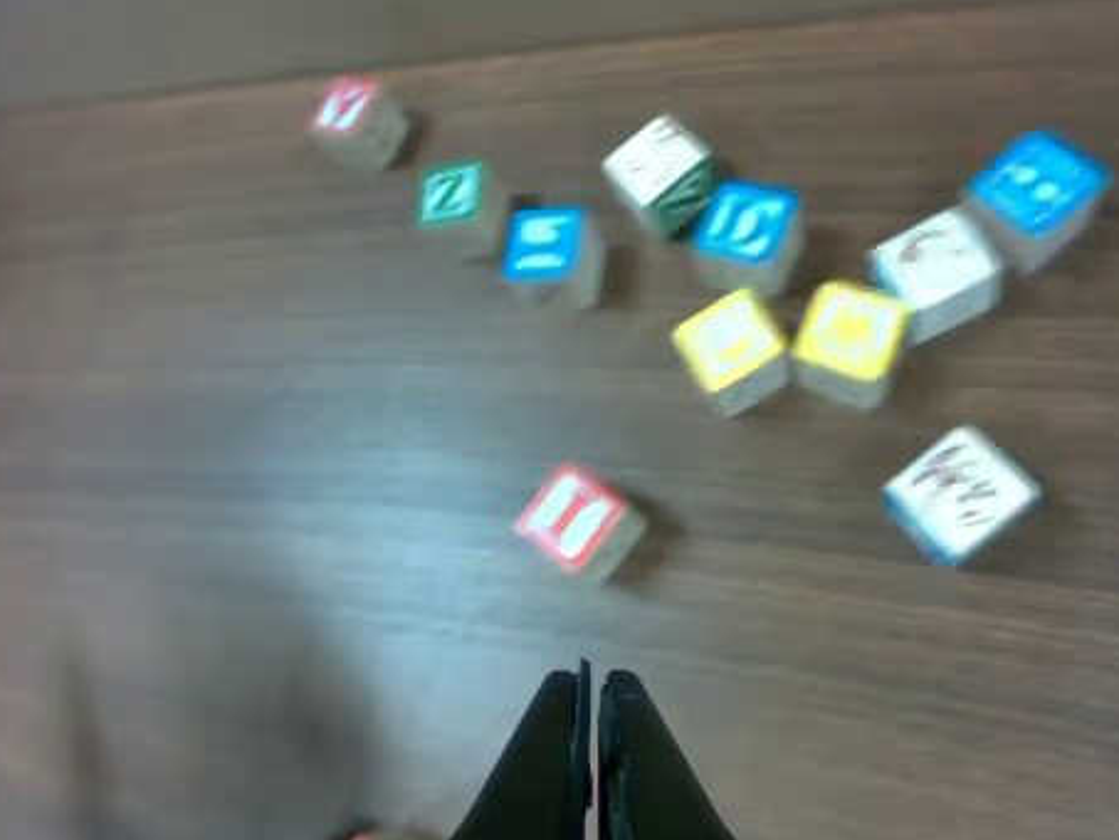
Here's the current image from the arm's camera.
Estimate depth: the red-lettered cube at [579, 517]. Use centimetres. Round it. The red-lettered cube at [579, 517] lies at roughly 28 cm from the camera.
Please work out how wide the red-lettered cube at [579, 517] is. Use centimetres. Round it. The estimated width of the red-lettered cube at [579, 517] is 4 cm.
